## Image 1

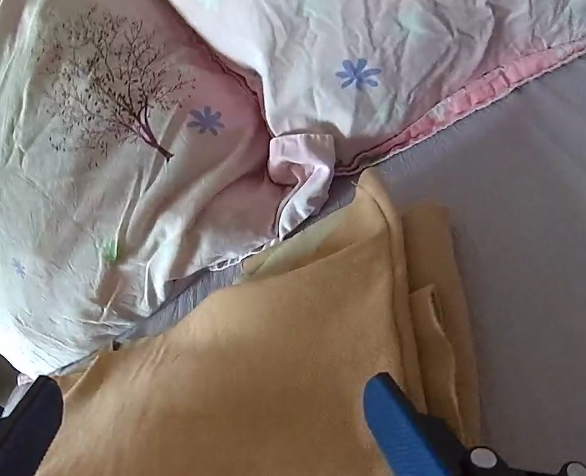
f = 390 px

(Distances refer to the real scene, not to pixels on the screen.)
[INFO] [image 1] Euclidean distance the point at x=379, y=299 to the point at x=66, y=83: 267 millimeters
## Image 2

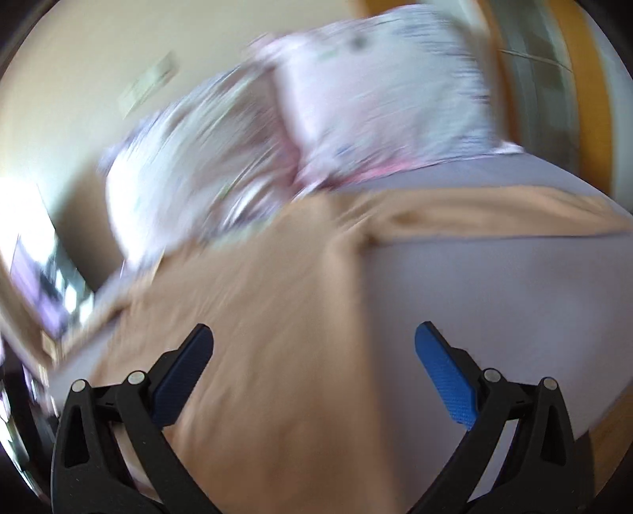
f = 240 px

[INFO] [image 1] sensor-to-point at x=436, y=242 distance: 177 millimeters
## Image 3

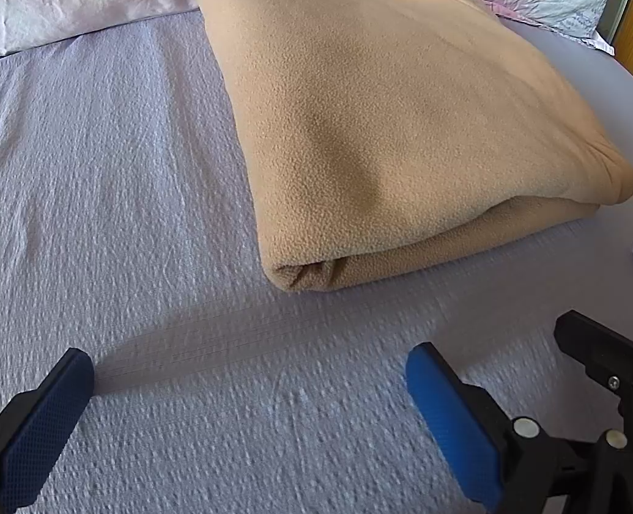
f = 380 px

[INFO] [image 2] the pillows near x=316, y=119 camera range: 431 millimeters
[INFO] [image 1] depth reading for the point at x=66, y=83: 245 millimeters
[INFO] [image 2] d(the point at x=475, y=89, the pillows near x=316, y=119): 345 millimeters
